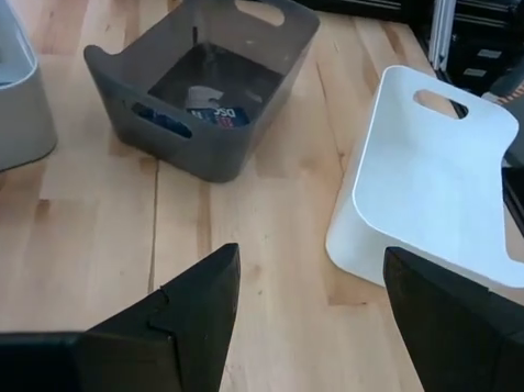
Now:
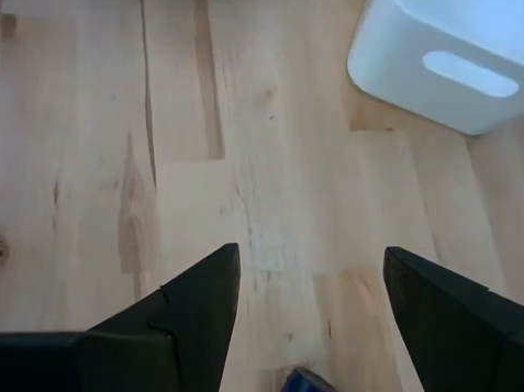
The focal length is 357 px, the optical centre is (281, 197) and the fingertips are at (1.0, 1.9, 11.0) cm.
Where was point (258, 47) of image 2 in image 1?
[250, 228]
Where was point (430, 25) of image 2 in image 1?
[389, 236]
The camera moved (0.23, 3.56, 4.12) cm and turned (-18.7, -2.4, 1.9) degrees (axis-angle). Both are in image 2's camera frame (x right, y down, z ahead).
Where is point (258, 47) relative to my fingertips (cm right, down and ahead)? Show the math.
Match in image 1: (250, 228)
Lens distortion: small
Without the rotation = (250, 228) rotated by (18.7, 2.4, -1.9) degrees = (264, 111)
Parallax in y = 111 - 47 = 64 px
Pixels from centre = 111 - 197 = -86 px
Depth = (focal length × move down - pixels from centre × move ahead) / parallax = (357 × 3.56 - (-86) × 4.12) / 64 = (1270.92 - (-354.32)) / 64 = 1625.24 / 64 = 25.4 cm
Right of the camera = (x - centre x) × depth / focal length = (258 - 281) × 25.4 / 357 = -1.6 cm
Down from the camera = (y - centre y) × depth / focal length = (47 - 197) × 25.4 / 357 = -10.7 cm
From the fingertips = (right, down, depth) - fingertips = (-1.6, -10.7, 25.4) - (1.0, 1.9, 11.0) = (-2.6, -12.6, 14.4) cm
Is that point where the fingertips would close? no
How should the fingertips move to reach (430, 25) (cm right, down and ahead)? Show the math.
Match in image 1: (389, 236)
Lens distortion: small
Without the rotation = (389, 236) rotated by (18.7, 2.4, -1.9) degrees = (407, 114)
Parallax in y = 114 - 25 = 89 px
Pixels from centre = 114 - 197 = -83 px
Depth = (focal length × move down - pixels from centre × move ahead) / parallax = (357 × 3.56 - (-83) × 4.12) / 89 = (1270.92 - (-341.96)) / 89 = 1612.88 / 89 = 18.1 cm
Right of the camera = (x - centre x) × depth / focal length = (430 - 281) × 18.1 / 357 = 7.6 cm
Down from the camera = (y - centre y) × depth / focal length = (25 - 197) × 18.1 / 357 = -8.7 cm
From the fingertips = (right, down, depth) - fingertips = (7.6, -8.7, 18.1) - (1.0, 1.9, 11.0) = (6.6, -10.6, 7.1) cm
Is that point where the fingertips would close? no
